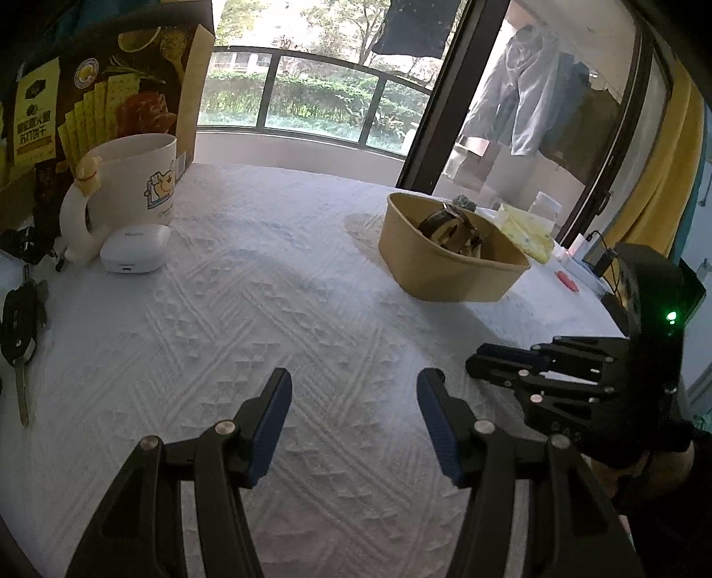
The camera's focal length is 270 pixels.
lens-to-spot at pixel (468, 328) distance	9.1in
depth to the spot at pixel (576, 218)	32.0in
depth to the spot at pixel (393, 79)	57.2in
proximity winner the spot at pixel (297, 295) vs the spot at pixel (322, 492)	The spot at pixel (322, 492)
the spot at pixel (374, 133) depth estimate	69.9in
